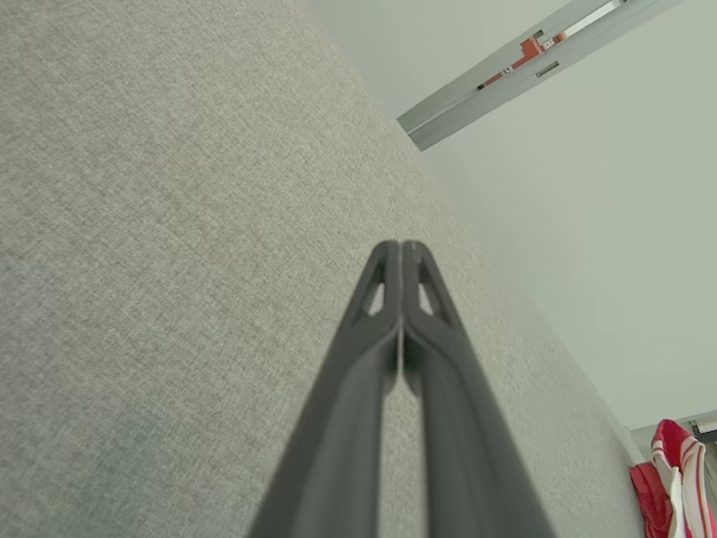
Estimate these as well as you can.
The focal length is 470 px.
* **closer to camera (the garment near [677, 514] vs pixel [459, 63]):** The garment near [677, 514].
* **farther one between pixel [643, 519] and pixel [236, 385]:** Pixel [643, 519].
* **range delta pixel [577, 342] minus pixel [551, 441]:** 23 in.
* **farther from camera (pixel [143, 495] vs pixel [219, 214]):** Pixel [219, 214].
* **pixel [551, 441] ↔ the garment near [677, 514] distance:** 9 in.
